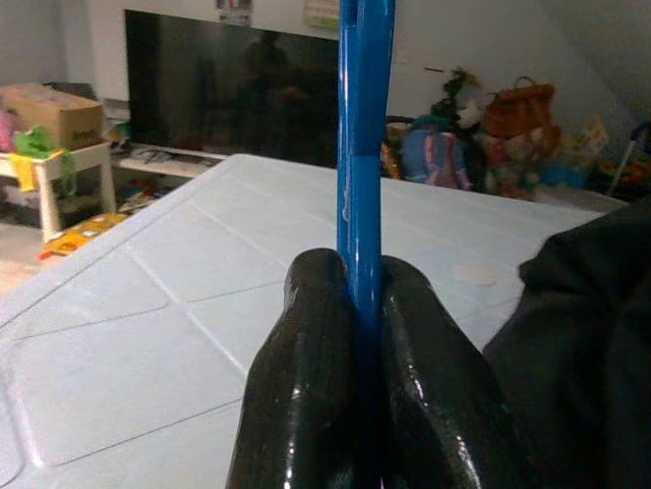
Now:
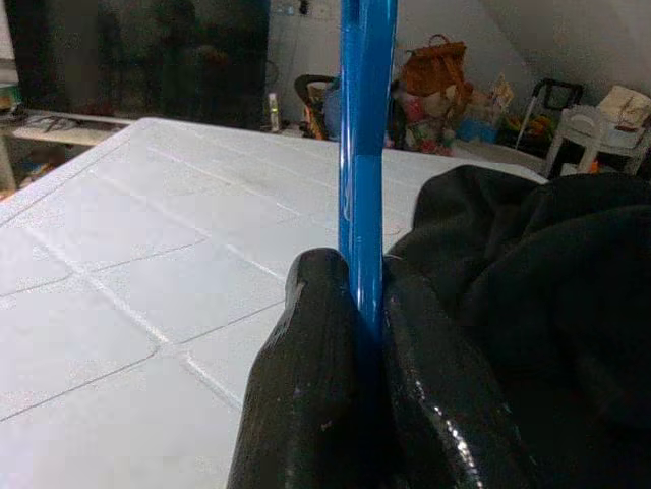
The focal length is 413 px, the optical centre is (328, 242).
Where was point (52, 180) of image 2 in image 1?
[155, 211]
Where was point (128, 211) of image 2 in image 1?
[221, 243]
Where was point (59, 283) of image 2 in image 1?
[158, 311]
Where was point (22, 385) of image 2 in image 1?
[123, 413]
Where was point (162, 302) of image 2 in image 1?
[251, 339]
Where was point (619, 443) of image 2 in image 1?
out of view
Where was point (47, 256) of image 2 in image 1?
[148, 283]
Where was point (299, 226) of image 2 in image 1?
hidden
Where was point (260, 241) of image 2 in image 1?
hidden
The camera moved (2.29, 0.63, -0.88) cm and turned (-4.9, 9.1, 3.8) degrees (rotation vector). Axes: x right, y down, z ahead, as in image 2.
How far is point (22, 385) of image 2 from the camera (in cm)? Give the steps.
In image 1: (123, 413)
Lens distortion: small
Without the rotation = (123, 413) rotated by (4.9, -9.1, -3.8) degrees = (55, 403)
Shift in x = 55 − 22 = 33 px
Pixels from centre = 55 − 328 = -273 px
Depth = (focal length × move right − pixels from centre × move ahead) ÷ shift = (413 × 2.29 − (-273) × (-0.88)) ÷ 33 = (945.77 − 240.24) ÷ 33 = 705.53 ÷ 33 = 21.4 cm
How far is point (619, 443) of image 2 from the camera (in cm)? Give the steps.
In image 1: out of view, so can't triangulate
Estimated depth ≈ 15.8 cm
